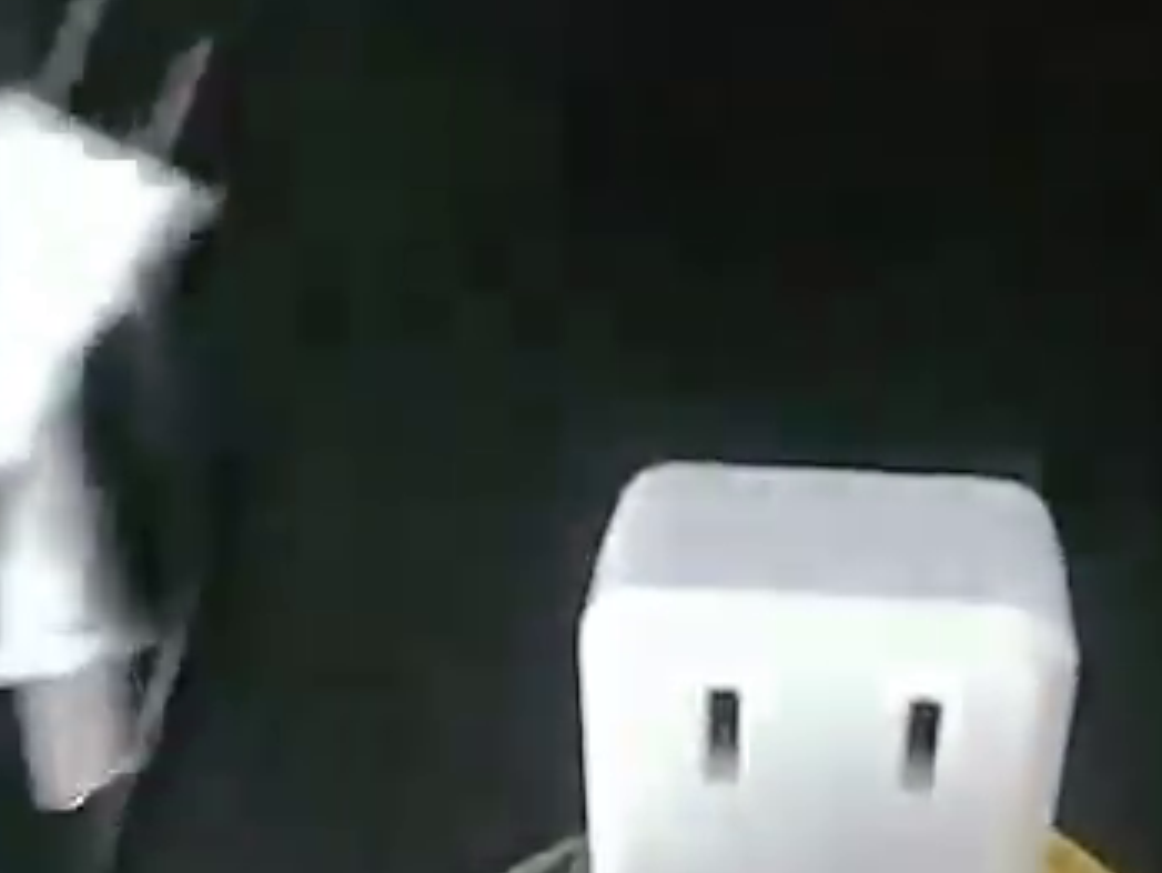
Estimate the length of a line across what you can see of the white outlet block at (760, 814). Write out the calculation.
Actual span ≈ 3.4 cm
Endpoints: (586, 807), (1049, 827)
Span in pixels = √((1049 - 586)² + (827 - 807)²) = 463 px
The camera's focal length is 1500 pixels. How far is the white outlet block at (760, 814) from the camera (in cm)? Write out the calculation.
Distance from the camera = focal length × actual span / span in pixels = 1500 × 3.4 / 463 = 11.0 cm
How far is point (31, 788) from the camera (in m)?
0.257
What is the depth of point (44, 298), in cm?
23.2
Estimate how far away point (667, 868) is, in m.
0.114
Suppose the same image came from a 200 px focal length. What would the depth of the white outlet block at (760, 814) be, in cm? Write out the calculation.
Distance from the camera = focal length × actual span / span in pixels = 200 × 3.4 / 463 = 1.5 cm
